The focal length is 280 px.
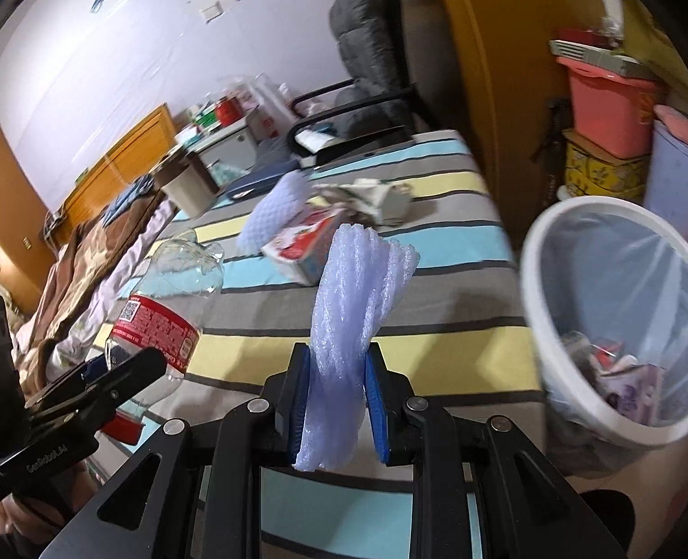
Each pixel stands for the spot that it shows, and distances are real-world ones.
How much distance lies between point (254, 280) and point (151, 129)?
1302 millimetres

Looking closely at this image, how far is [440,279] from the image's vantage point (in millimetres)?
202

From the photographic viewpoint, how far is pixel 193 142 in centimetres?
87.4

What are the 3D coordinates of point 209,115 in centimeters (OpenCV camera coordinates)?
(-51.4, -64.0, 85.0)

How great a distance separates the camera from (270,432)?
0.068 metres

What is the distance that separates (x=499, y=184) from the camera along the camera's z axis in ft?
2.029

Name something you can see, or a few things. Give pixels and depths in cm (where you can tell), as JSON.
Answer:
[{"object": "pale purple foam net sleeve", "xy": [353, 300]}, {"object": "strawberry carton", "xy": [308, 246], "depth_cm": 23.3}, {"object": "white trash bin", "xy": [561, 390]}]

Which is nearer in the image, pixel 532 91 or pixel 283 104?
pixel 532 91

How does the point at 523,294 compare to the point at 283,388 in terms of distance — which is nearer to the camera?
the point at 283,388

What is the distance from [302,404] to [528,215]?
85.6 centimetres

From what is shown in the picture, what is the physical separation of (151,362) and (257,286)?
157 millimetres

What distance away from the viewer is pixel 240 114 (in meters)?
0.792

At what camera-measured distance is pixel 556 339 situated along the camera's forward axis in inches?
5.27

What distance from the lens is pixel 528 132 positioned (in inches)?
19.88

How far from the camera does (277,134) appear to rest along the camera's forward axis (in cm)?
102.9

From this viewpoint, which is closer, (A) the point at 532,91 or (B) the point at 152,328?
(B) the point at 152,328

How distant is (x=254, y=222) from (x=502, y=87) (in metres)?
0.603

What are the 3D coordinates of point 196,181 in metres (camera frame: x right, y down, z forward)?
(-0.265, -0.178, 0.429)
